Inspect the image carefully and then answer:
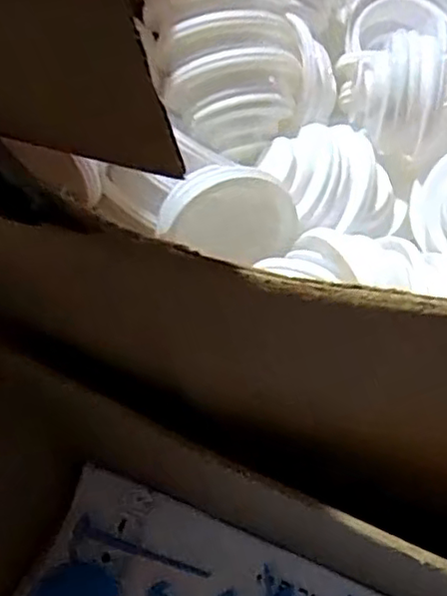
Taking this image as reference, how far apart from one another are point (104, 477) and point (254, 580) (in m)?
0.169

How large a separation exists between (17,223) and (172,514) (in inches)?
14.04

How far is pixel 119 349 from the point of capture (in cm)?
37.4

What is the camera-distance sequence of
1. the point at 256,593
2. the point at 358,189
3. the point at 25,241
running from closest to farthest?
1. the point at 25,241
2. the point at 358,189
3. the point at 256,593

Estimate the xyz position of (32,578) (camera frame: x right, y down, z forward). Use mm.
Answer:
(-171, 253, 556)

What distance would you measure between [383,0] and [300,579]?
1.450ft

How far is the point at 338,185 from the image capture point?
322 millimetres

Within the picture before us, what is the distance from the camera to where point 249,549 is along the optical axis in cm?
53.0

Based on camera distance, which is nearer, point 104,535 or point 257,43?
point 257,43

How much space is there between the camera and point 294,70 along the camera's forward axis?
1.124 feet

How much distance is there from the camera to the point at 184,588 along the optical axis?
1.745 ft

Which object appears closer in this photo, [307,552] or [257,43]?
[257,43]

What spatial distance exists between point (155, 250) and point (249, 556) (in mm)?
365

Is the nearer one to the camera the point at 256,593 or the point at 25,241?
the point at 25,241

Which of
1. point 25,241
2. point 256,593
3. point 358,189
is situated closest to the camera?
point 25,241

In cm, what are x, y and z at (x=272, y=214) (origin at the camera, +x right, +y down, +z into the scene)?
(2.6, -4.2, 32.8)

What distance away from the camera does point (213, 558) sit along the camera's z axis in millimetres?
535

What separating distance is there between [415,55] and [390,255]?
97mm

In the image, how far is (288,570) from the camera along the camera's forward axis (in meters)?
0.520

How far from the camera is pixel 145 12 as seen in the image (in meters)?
0.358

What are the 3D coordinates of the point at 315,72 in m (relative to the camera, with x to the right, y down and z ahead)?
(0.052, -0.122, 0.356)

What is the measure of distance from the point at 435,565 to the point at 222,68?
273 millimetres

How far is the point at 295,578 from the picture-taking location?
51.6 centimetres
